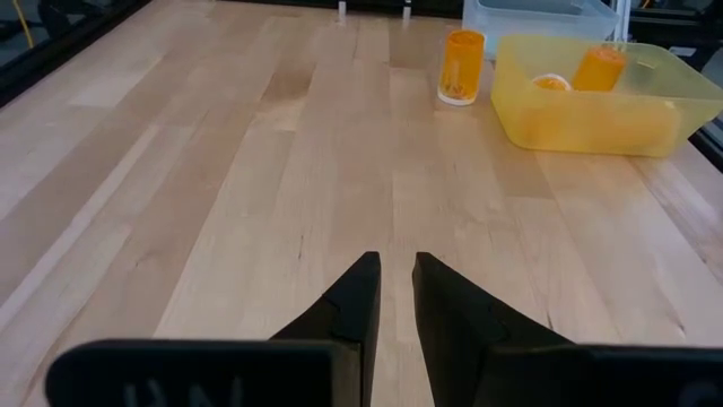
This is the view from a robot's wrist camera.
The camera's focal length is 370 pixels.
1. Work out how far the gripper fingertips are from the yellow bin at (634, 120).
It measures 34.1 cm.
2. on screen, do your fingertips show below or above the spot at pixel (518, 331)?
In the image, the fingertips are above the spot at pixel (518, 331).
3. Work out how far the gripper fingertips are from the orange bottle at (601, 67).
It measures 40.8 cm.
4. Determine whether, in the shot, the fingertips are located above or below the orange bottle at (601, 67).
In the shot, the fingertips are below the orange bottle at (601, 67).
